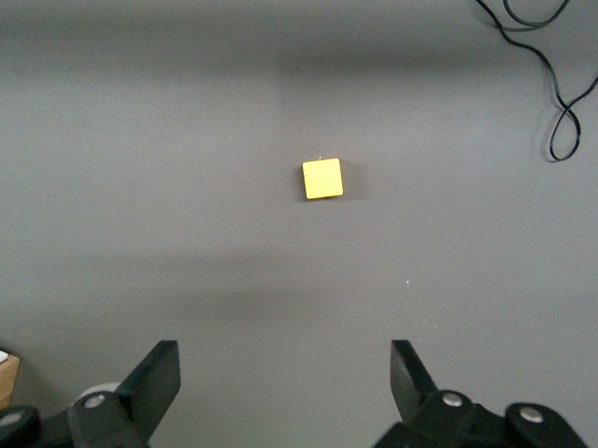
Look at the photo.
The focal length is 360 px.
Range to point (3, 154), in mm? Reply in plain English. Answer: Point (3, 154) lies at roughly 585mm from the camera.
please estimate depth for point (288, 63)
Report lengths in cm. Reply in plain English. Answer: Point (288, 63) sits 52.1cm from the camera.
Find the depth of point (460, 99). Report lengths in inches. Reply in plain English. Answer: The range from the camera to point (460, 99) is 20.1in.
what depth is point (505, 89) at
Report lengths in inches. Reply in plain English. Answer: Measured from the camera, point (505, 89) is 19.8in away.
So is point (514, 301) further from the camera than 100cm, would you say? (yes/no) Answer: no
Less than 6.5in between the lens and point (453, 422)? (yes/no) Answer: yes
